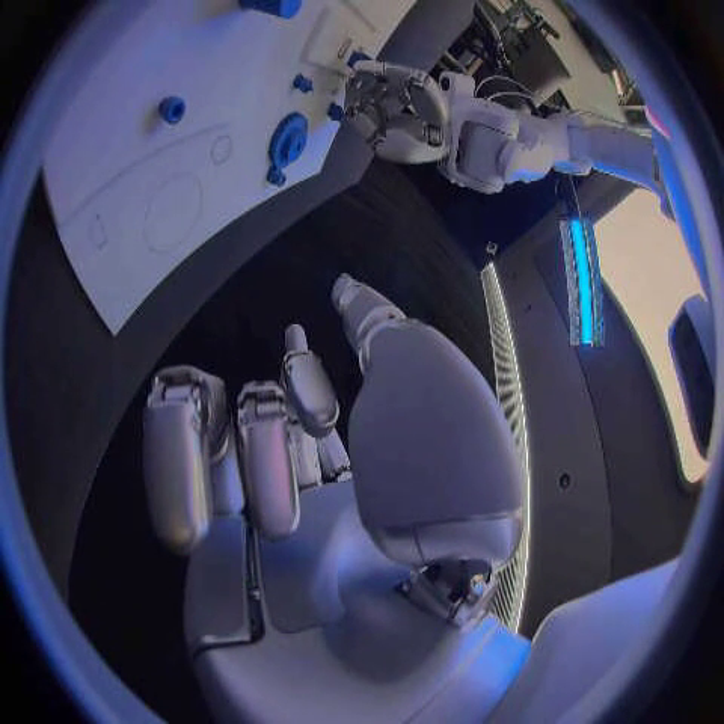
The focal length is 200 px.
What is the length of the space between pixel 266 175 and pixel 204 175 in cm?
10.5

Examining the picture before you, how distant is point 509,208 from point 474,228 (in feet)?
1.80

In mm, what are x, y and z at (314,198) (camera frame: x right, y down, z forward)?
(-98, -311, 419)

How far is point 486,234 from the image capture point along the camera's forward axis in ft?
7.42

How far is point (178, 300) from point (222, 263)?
0.08 m

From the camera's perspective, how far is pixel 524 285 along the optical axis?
5.758 ft

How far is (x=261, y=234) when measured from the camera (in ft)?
1.02

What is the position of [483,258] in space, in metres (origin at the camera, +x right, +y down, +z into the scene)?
(1.861, -1.208, 2.482)

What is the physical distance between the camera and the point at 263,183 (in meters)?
0.21

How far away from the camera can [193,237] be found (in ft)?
0.53

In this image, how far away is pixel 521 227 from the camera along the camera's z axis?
2.01 m

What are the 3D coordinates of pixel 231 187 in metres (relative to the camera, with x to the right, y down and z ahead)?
(-0.136, -0.153, 0.167)

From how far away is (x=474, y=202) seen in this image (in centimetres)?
206.4

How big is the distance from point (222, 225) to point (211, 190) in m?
0.06

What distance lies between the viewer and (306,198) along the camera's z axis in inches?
15.01

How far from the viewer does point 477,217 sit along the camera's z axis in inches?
85.31
